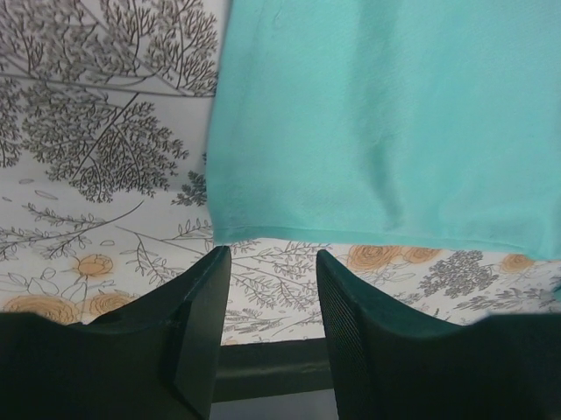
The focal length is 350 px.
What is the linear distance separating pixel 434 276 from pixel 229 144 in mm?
206

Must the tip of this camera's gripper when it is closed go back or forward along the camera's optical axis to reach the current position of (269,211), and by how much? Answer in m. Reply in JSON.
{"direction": "forward", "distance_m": 0.032}

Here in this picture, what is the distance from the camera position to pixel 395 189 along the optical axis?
18.6cm

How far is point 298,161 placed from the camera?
0.550ft

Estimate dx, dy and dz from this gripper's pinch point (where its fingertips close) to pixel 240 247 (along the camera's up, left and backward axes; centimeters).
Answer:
(-0.2, 1.8, -5.4)

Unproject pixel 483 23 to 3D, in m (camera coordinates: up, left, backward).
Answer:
(0.078, -0.086, -0.139)

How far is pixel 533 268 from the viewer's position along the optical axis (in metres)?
0.298

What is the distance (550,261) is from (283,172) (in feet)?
0.901

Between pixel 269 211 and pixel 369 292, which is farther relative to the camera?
pixel 269 211

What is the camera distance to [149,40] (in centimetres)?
12.1

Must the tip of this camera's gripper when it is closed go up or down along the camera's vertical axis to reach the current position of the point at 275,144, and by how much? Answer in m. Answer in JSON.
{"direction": "up", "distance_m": 0.050}

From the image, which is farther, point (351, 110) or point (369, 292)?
point (351, 110)

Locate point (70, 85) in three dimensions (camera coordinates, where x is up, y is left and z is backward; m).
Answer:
(0.047, 0.075, -0.126)

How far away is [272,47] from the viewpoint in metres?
0.130

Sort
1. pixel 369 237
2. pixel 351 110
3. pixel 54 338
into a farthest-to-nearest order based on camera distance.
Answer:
1. pixel 369 237
2. pixel 351 110
3. pixel 54 338

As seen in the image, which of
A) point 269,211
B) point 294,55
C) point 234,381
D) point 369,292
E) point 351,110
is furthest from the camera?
point 234,381

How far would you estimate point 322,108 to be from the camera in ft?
0.500

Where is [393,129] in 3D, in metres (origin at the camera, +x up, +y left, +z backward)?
(0.040, -0.058, -0.165)

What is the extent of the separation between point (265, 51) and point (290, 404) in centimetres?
40.1

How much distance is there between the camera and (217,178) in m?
0.165

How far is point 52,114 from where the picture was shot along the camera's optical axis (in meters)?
0.131

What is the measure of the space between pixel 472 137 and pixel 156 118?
157 mm

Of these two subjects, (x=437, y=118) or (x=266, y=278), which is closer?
(x=437, y=118)

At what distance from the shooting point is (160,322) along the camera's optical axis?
6.9 cm

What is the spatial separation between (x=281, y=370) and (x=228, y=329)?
104 millimetres

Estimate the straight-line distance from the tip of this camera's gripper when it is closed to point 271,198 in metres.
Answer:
0.038

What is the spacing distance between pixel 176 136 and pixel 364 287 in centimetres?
10.0
